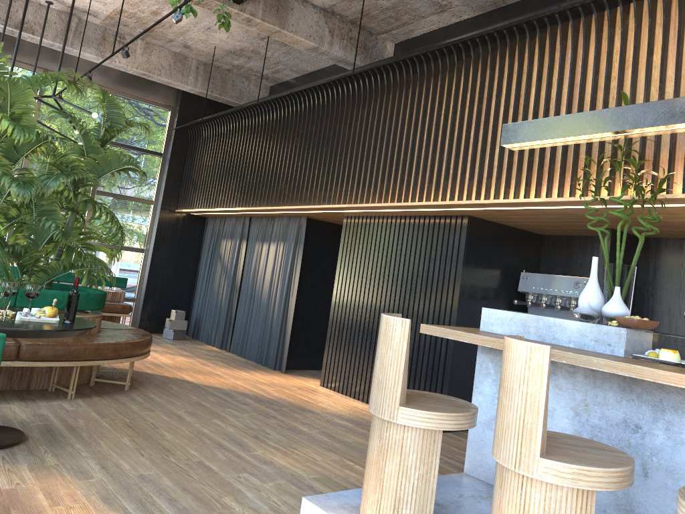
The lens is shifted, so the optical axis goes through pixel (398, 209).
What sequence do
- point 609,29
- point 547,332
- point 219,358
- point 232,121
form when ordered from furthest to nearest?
point 232,121
point 219,358
point 609,29
point 547,332

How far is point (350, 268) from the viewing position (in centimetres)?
694

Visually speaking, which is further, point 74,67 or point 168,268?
point 168,268

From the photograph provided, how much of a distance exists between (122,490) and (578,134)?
3.27 metres

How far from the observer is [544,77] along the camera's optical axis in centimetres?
475

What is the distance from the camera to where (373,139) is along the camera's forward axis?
6.21m

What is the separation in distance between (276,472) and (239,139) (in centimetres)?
581

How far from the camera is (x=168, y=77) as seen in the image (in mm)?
9275

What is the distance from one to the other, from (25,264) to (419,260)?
3708 millimetres

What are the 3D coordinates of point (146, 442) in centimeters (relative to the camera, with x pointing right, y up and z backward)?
(-172, -158, -403)

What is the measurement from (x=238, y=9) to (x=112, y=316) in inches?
219

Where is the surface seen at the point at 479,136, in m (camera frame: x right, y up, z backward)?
(0.70, 0.64, -5.16)

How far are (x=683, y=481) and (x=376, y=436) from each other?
58.4 inches

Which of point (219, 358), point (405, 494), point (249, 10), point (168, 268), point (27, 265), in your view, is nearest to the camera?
point (405, 494)

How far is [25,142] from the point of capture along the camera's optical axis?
5139mm

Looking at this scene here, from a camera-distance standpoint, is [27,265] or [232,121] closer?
[27,265]

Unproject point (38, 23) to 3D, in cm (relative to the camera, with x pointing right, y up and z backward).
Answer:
(-494, 255, -813)

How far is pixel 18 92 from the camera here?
5410 mm

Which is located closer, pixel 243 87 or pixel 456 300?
pixel 456 300

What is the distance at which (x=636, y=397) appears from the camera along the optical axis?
10.1 feet

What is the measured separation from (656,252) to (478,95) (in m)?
2.22

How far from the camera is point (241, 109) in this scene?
850cm

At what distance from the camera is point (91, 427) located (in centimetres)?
420
